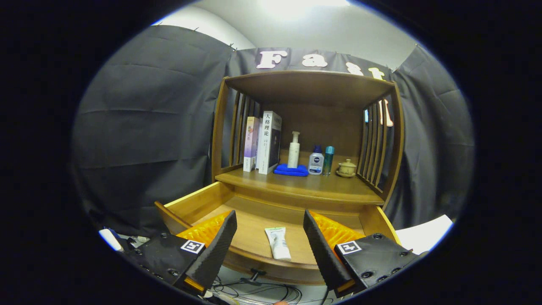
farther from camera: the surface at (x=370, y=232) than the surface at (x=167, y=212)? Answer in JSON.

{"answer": true}

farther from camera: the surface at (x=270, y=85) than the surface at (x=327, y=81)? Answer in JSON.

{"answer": true}

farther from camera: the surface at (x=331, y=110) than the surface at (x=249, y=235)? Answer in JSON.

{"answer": true}

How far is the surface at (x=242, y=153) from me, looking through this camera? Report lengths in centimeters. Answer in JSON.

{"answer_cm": 57}

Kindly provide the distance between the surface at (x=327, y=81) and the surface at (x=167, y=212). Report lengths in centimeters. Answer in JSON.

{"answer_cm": 58}

